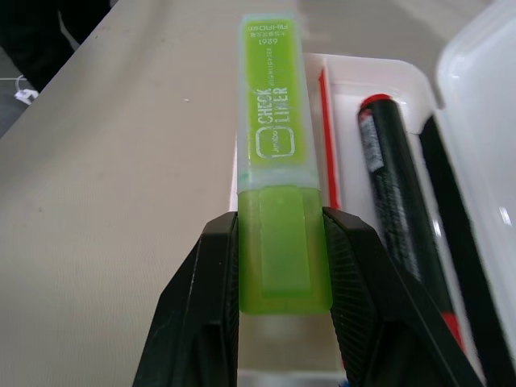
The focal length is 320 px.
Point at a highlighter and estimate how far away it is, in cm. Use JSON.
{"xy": [278, 161], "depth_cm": 9.7}
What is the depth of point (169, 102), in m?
0.166
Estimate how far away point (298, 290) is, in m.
0.082
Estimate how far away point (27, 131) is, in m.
0.155
